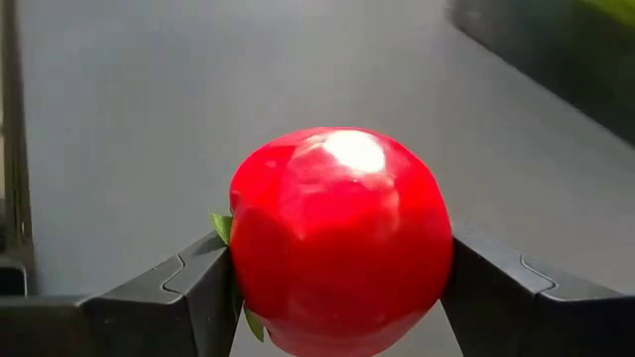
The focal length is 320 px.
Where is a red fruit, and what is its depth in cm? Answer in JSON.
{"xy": [342, 243], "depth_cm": 7.0}
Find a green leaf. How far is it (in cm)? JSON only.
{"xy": [223, 227], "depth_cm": 8.6}
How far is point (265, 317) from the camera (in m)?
0.076
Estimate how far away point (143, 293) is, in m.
0.059
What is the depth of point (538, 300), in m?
0.058
